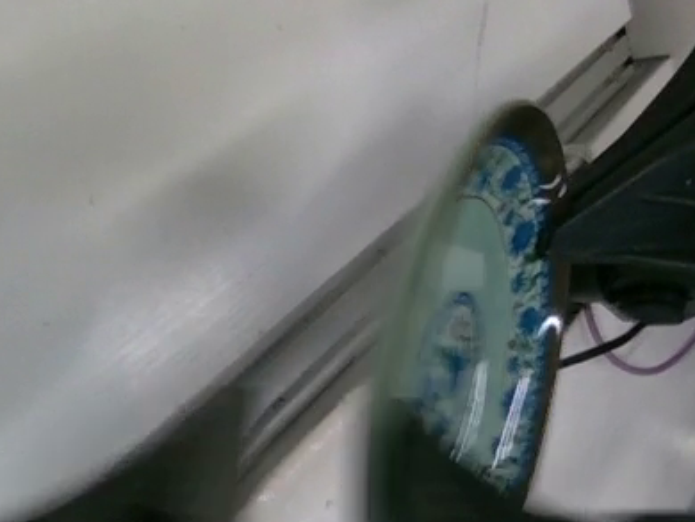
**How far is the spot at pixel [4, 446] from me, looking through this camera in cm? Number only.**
29.4

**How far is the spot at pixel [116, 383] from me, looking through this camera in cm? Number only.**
33.0

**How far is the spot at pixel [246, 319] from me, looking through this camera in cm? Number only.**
38.0

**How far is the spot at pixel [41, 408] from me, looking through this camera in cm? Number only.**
30.5

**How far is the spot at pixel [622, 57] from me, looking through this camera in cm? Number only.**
67.5

